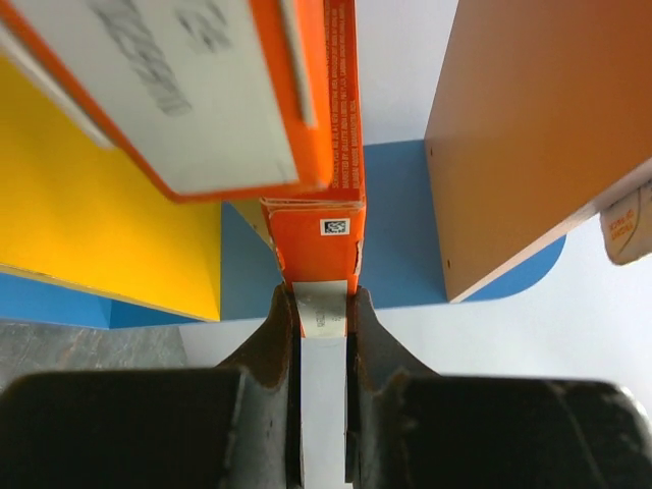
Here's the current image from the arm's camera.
Prompt: how far away is pixel x=6, y=336 from pixel x=427, y=250
A. 19 cm B. 40 cm
Response: B

Prompt: 20 cm: is pixel x=6, y=336 farther than that from the camera?
A. No B. Yes
Response: B

Prompt: how far is it pixel x=604, y=41 to pixel x=568, y=36
A. 4 cm B. 3 cm
Response: B

